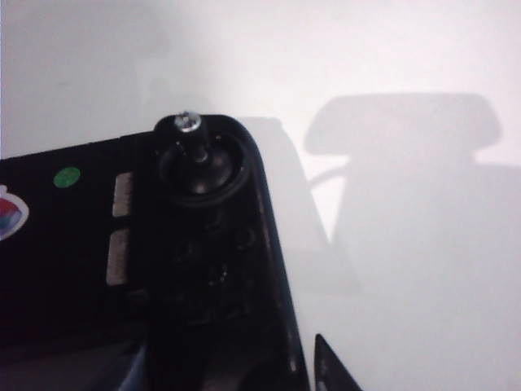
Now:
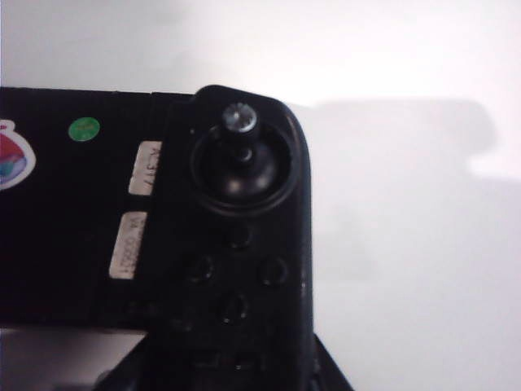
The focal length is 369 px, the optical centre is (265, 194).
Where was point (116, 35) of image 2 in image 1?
[111, 73]
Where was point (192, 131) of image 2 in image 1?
moved
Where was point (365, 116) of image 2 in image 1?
[338, 117]
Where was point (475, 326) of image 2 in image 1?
[452, 293]
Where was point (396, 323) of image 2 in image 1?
[379, 298]
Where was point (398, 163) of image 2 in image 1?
[372, 155]
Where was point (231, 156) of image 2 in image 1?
moved
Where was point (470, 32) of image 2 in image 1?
[432, 28]
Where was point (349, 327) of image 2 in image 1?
[337, 305]
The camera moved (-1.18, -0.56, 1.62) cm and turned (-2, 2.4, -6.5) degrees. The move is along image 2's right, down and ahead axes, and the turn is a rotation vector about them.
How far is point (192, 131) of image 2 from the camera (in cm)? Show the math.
Same point in image 1: it moved, so can't triangulate
Depth ≈ 11.3 cm
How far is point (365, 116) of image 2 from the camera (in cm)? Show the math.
Same point in image 1: (338, 117)
Lens distortion: small
With the camera's turn undone = (338, 117) rotated by (2, -2.4, 6.5) degrees = (332, 112)
Shift in x = 332 - 365 = -33 px
Pixels from centre = 332 - 265 = 67 px
Depth = (focal length · move right - pixels from centre · move ahead) / shift = (369 · (-1.18) - 67 · 1.62) / (-33) = (-435.42 - 108.54) / (-33) = -543.96 / (-33) = 16.5 cm
